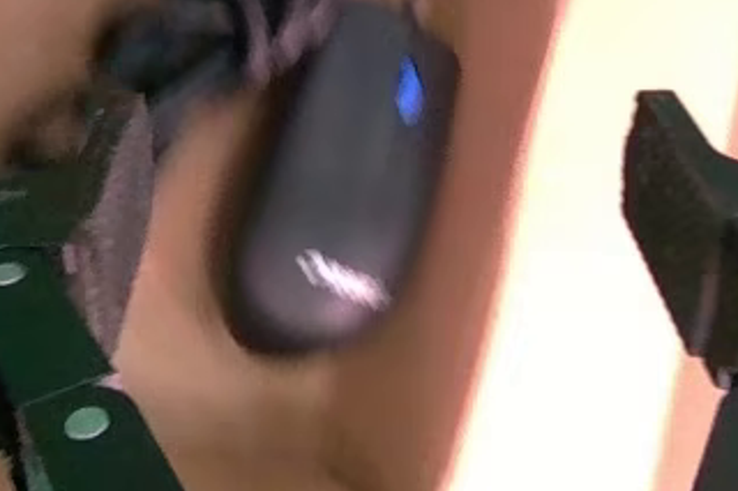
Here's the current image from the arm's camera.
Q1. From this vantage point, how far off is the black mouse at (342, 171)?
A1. Somewhere near 0.292 meters.

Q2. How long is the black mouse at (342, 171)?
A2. 0.109 meters end to end.

